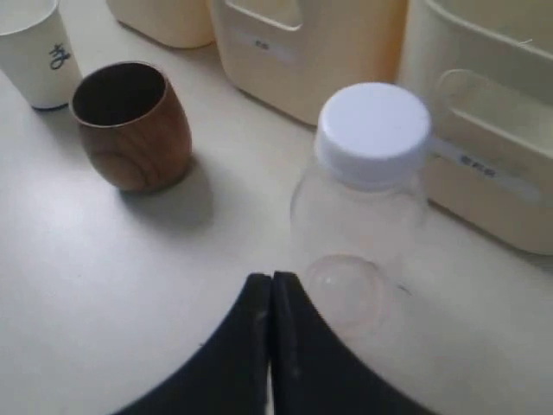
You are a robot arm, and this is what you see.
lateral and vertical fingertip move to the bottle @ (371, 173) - Right: 3 cm, up: 3 cm
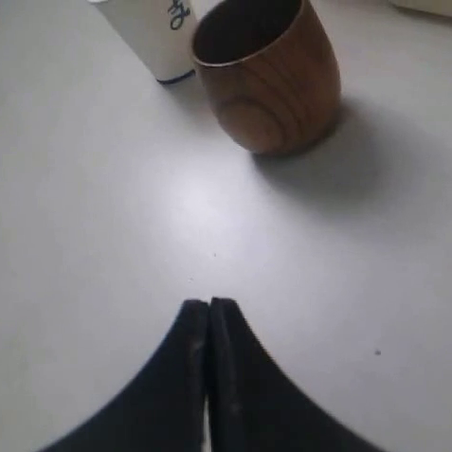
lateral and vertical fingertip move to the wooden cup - Right: 3 cm, up: 5 cm
